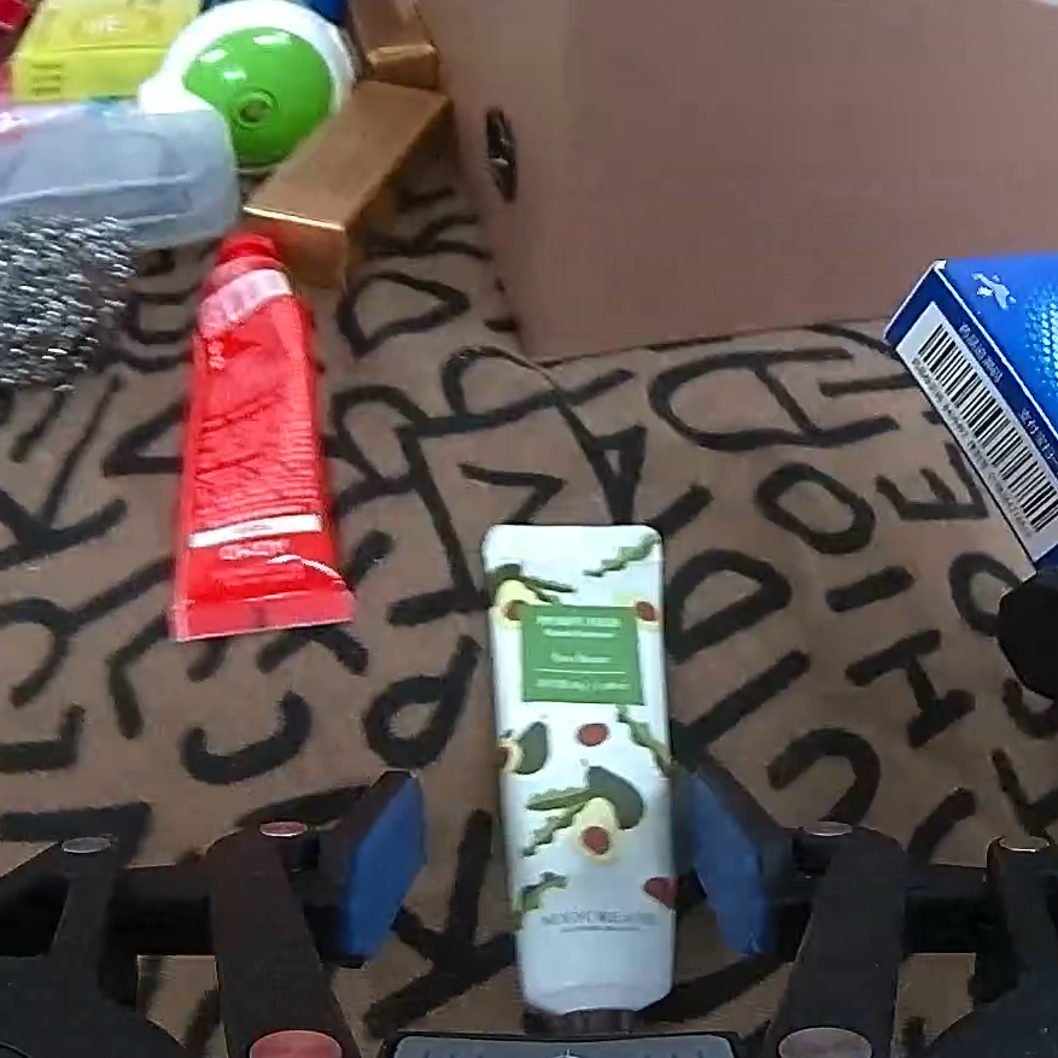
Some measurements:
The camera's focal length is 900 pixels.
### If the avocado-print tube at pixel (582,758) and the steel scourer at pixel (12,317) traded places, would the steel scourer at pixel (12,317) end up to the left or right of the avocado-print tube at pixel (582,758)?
right

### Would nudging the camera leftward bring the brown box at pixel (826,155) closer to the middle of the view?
no

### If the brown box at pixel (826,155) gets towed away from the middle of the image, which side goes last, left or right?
left

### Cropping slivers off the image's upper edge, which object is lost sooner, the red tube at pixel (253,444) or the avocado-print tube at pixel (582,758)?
the red tube

